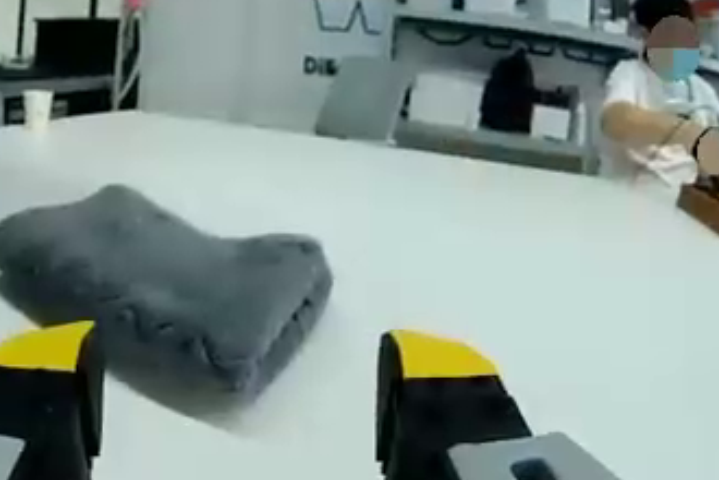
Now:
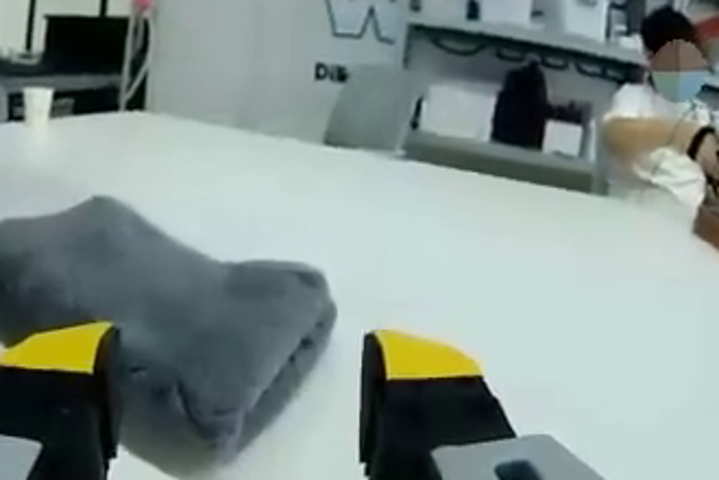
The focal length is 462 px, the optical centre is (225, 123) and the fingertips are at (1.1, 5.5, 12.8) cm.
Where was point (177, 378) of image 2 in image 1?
[199, 331]
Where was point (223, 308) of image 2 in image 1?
[233, 276]
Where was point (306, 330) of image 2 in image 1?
[306, 292]
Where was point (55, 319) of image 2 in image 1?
[83, 294]
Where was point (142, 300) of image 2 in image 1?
[161, 272]
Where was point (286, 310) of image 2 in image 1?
[289, 276]
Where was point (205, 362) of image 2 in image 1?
[221, 319]
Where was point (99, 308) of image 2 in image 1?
[122, 283]
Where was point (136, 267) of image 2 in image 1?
[152, 245]
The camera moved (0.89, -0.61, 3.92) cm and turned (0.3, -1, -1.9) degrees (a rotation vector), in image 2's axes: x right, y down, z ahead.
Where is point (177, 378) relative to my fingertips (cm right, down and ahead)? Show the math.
Match in image 1: (199, 331)
Lens distortion: too large to triangulate
Estimated depth ≈ 19.7 cm
Right of the camera ≈ -2.3 cm
Down from the camera ≈ 12.2 cm
From the fingertips = (right, down, depth) - fingertips = (-2.3, 12.2, 19.7) - (1.1, 5.5, 12.8) = (-3.4, 6.7, 6.9) cm
Between the fingers? no
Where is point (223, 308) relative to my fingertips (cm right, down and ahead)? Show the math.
Match in image 1: (233, 276)
Lens distortion: too large to triangulate
Estimated depth ≈ 27.7 cm
Right of the camera ≈ -0.2 cm
Down from the camera ≈ 11.7 cm
From the fingertips = (right, down, depth) - fingertips = (-0.2, 11.7, 27.7) - (1.1, 5.5, 12.8) = (-1.3, 6.2, 14.9) cm
Between the fingers? no
